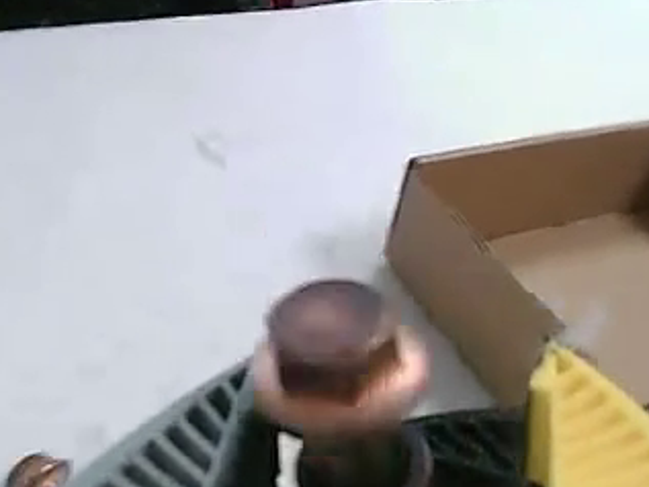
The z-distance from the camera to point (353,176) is 46.4 cm.
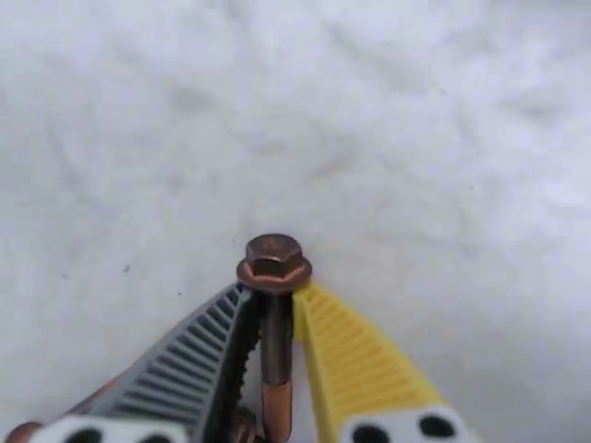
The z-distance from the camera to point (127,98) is 10.8 cm.
